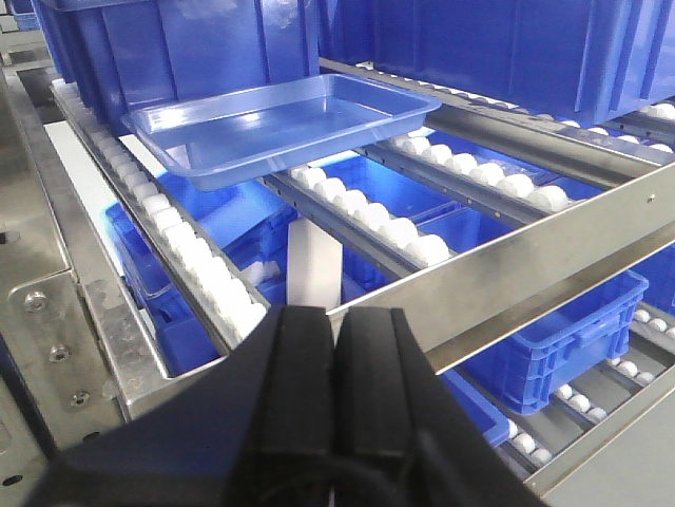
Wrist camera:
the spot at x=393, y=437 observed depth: 7cm.
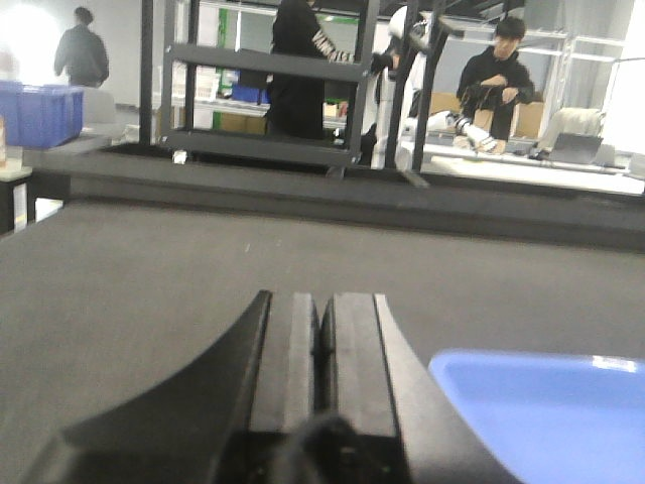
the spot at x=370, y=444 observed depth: 7cm.
